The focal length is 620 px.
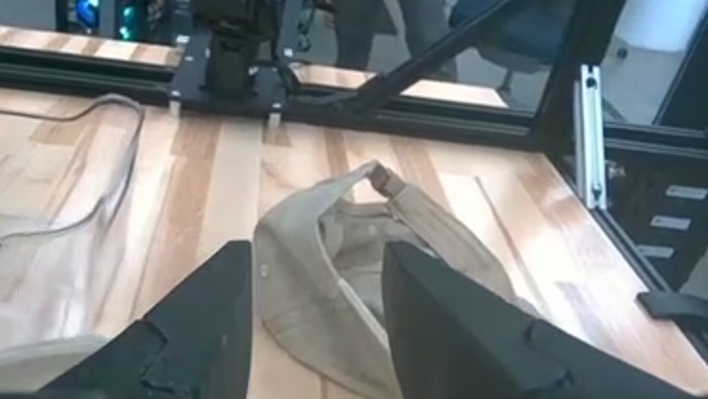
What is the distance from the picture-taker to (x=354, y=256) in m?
0.48

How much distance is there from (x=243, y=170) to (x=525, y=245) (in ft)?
0.86

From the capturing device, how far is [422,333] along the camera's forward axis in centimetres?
9.0

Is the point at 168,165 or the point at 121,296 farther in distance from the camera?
the point at 168,165

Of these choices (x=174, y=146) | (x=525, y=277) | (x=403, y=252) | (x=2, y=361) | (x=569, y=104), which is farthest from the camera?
(x=569, y=104)

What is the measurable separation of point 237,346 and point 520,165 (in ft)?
2.14

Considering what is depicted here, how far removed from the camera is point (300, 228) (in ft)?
1.26

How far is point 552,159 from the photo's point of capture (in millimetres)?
728

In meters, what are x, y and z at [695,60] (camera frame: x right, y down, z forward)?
(1.636, -0.682, 3.203)

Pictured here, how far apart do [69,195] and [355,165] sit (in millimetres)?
278

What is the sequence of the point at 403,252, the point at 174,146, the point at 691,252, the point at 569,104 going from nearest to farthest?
1. the point at 403,252
2. the point at 174,146
3. the point at 569,104
4. the point at 691,252

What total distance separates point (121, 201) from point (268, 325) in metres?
0.19

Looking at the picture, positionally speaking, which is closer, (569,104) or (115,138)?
(115,138)

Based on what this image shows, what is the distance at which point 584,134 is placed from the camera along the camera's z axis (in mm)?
673

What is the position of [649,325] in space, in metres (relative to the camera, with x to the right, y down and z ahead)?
(0.218, 0.093, 0.502)

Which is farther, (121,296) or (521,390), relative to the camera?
(121,296)

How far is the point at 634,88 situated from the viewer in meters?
3.47

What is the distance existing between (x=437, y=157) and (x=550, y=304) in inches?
9.03

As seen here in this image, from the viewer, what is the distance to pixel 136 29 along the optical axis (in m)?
2.33

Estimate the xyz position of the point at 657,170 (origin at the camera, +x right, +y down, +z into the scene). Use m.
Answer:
(0.343, -0.034, 0.759)

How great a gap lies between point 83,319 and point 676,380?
0.40 meters

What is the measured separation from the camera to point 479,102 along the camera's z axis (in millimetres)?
809

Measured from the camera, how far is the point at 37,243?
430 millimetres
